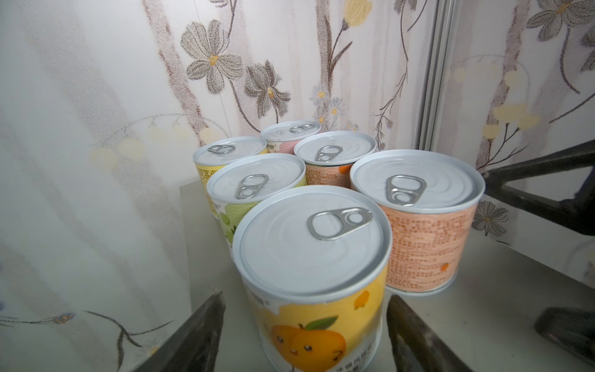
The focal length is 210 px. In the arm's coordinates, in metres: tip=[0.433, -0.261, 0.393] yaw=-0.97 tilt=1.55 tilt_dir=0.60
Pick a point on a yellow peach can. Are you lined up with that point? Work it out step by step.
Yellow peach can: at (310, 257)
Where the gripper would land if it went straight down: (302, 303)
Offset right in the image ≈ 0.006 m
Offset up in the image ≈ 0.005 m
Image right, in the arm's axes = (cos(yaw), sin(yaw)) = (cos(-0.97), sin(-0.97)) = (0.565, -0.825)
Image up, in the arm's axes = (-sin(yaw), cos(yaw)) = (0.825, 0.565)
Move = offset right × image right + offset up × image up = 0.006 × (0.565, -0.825) + 0.005 × (0.825, 0.565) = (0.008, -0.002) m
Target = tip + move = (0.433, -0.261) + (0.008, -0.002) = (0.441, -0.263) m
Distance to move = √(0.008² + (-0.002)²) = 0.008 m
Lined up (within 0.02 m)? 0.008 < 0.02, so yes
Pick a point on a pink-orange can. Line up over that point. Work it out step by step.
Pink-orange can: at (426, 189)
Where the gripper would land if it went straight down: (302, 303)
Offset right in the image ≈ 0.075 m
Offset up in the image ≈ 0.043 m
Image right, in the arm's axes = (cos(yaw), sin(yaw)) = (cos(-0.97), sin(-0.97)) = (0.565, -0.825)
Image up, in the arm's axes = (-sin(yaw), cos(yaw)) = (0.825, 0.565)
Move = offset right × image right + offset up × image up = 0.075 × (0.565, -0.825) + 0.043 × (0.825, 0.565) = (0.078, -0.038) m
Target = tip + move = (0.433, -0.261) + (0.078, -0.038) = (0.511, -0.299) m
Distance to move = √(0.078² + (-0.038)²) = 0.087 m
Lined up before moving (within 0.02 m)? 0.087 ≥ 0.02, so no
